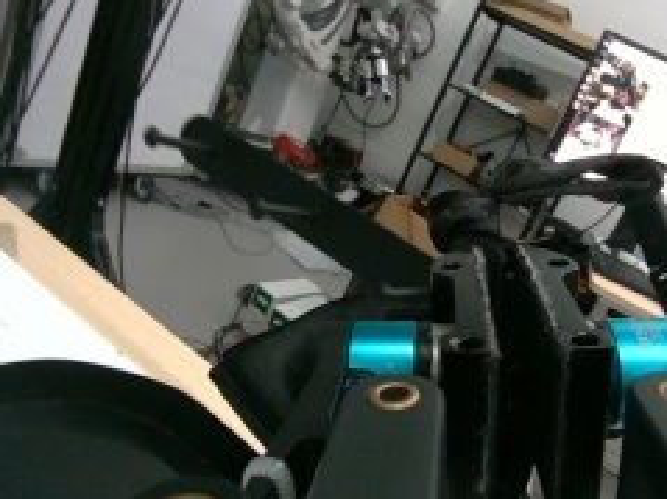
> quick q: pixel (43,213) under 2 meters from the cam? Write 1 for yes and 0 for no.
1
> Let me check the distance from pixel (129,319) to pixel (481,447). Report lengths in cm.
Taking depth into account, pixel (129,319) and pixel (481,447) are 46.9 centimeters apart.
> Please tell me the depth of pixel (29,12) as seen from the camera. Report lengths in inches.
The estimated depth of pixel (29,12) from the camera is 42.8 inches.
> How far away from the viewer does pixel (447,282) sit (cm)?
In this image, the depth of pixel (447,282) is roughly 9.9 centimeters.
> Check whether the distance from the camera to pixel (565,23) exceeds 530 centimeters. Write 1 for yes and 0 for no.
0
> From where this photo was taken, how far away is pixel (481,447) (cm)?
The distance from the camera to pixel (481,447) is 7.9 centimeters.
